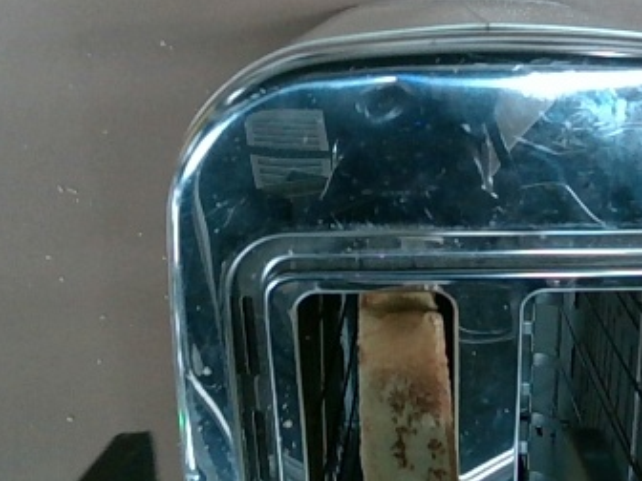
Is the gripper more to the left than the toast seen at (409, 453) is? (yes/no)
yes

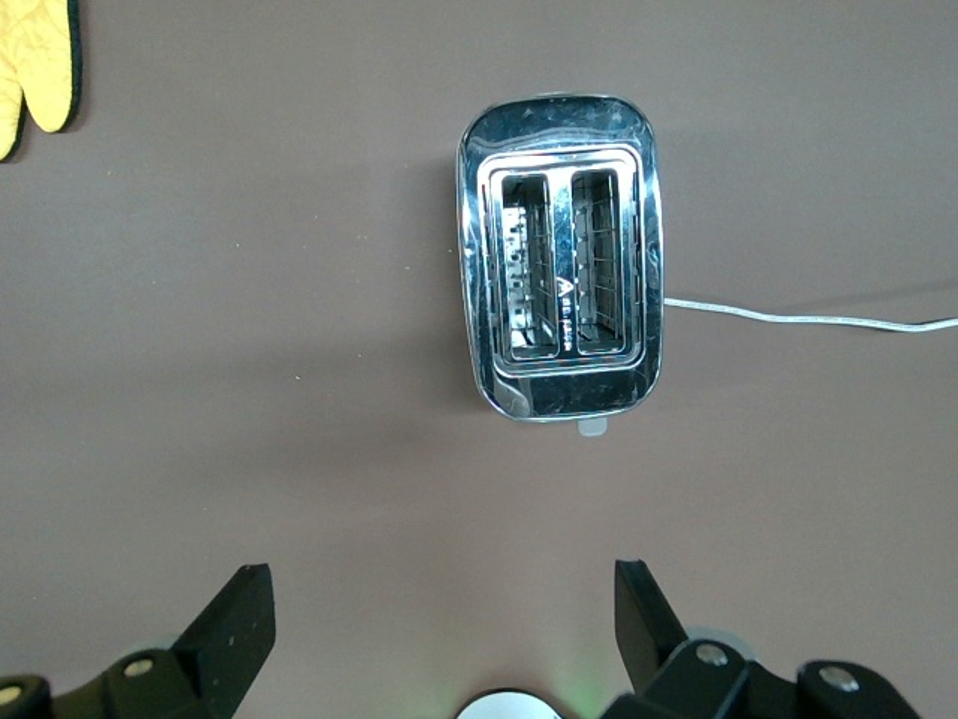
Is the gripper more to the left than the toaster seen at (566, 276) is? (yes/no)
yes

